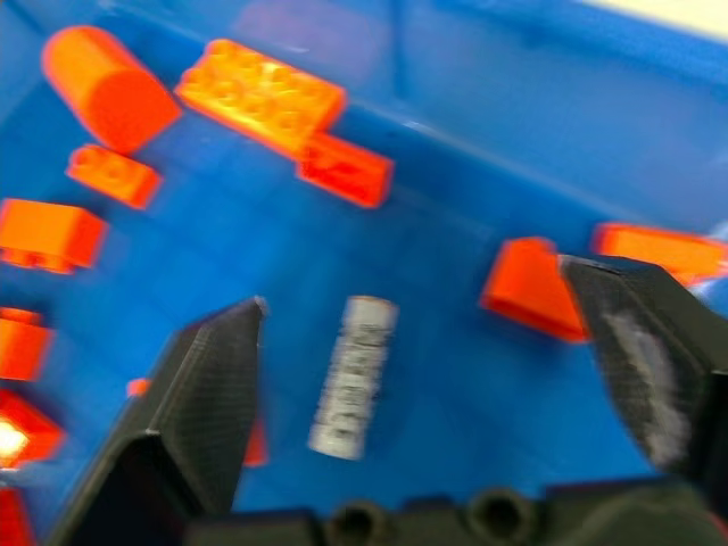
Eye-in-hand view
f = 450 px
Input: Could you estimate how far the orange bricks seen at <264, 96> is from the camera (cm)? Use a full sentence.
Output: From the viewpoint of this photo, the orange bricks seen at <264, 96> is 16.8cm away.
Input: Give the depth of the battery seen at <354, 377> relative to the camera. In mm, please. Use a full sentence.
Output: The distance between the lens and the battery seen at <354, 377> is 137mm.
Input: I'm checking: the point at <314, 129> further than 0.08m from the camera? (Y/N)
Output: Y
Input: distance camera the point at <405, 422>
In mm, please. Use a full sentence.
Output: The distance between the lens and the point at <405, 422> is 138mm.
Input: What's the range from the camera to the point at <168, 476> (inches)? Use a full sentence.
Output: The camera is separated from the point at <168, 476> by 2.6in.
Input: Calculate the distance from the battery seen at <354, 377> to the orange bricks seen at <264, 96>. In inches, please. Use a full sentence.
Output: Measured in 3D, the distance from the battery seen at <354, 377> to the orange bricks seen at <264, 96> is 4.3in.
